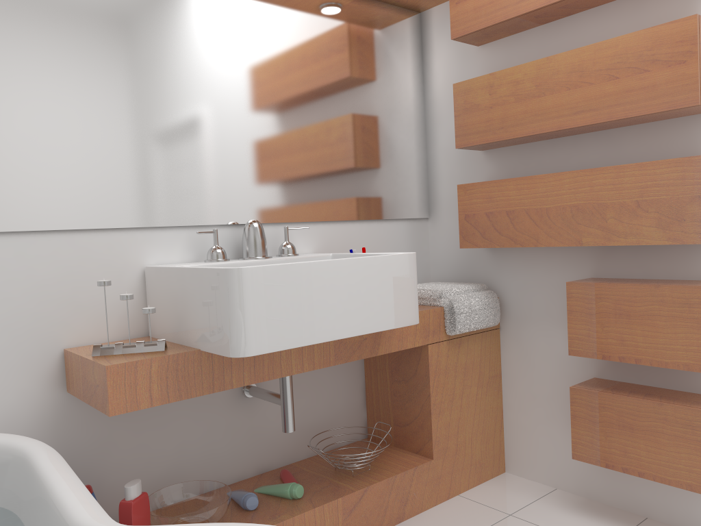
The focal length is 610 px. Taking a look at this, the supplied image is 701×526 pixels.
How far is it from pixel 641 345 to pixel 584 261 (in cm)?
39

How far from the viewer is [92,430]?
69.4 inches

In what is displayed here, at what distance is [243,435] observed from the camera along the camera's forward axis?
2082mm

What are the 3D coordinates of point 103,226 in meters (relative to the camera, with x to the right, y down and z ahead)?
(-0.72, -0.11, 1.77)

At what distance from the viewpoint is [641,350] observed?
5.99 feet

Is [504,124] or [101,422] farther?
[504,124]

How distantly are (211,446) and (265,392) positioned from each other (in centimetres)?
26

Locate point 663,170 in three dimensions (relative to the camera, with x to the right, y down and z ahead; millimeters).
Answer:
(898, -266, 1744)

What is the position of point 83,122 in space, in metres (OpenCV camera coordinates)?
(-0.76, -0.40, 1.73)

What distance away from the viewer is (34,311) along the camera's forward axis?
5.45 ft

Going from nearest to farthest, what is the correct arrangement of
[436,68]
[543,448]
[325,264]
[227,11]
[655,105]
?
[325,264], [655,105], [227,11], [543,448], [436,68]

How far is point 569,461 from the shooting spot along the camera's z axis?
2.22 meters

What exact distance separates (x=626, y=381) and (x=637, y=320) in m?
0.31

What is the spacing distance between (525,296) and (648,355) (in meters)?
0.57

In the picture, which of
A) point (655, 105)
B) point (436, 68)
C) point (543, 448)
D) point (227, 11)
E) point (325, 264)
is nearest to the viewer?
point (325, 264)

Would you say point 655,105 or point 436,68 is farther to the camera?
point 436,68

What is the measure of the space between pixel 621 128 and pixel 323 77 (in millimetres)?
1066

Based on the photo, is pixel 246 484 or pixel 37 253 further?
pixel 246 484

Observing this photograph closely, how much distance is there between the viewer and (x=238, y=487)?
2.02 meters

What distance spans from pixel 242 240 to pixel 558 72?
3.82ft

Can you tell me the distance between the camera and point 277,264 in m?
1.52

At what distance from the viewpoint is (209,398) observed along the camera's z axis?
6.56 ft

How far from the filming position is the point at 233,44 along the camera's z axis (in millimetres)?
2042
